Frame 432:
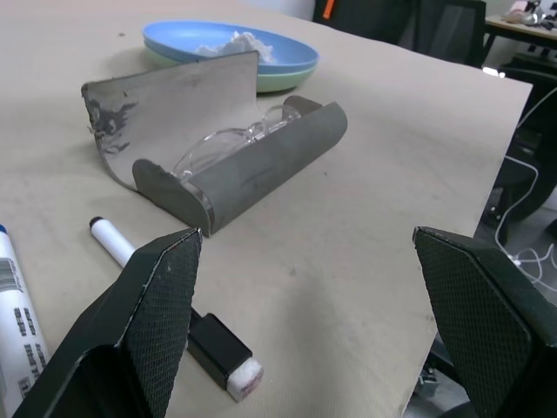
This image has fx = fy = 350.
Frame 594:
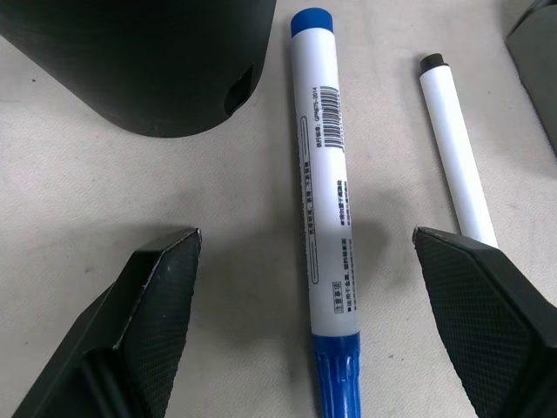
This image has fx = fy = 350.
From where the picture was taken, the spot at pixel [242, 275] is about 104 mm away.
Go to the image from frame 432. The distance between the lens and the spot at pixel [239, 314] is 137 mm.
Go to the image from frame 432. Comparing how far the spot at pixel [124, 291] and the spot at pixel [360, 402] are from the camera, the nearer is the spot at pixel [124, 291].
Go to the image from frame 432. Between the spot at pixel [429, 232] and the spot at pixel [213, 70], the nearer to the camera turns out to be the spot at pixel [429, 232].
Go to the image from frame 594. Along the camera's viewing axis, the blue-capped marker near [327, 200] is 100 mm out.
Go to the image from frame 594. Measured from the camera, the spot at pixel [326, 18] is 113 mm away.
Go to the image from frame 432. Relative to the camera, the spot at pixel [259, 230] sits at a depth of 178 mm.
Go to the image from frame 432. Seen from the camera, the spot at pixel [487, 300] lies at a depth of 67 mm.
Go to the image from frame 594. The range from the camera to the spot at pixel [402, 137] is 120 mm.
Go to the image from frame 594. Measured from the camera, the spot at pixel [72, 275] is 98 mm away.
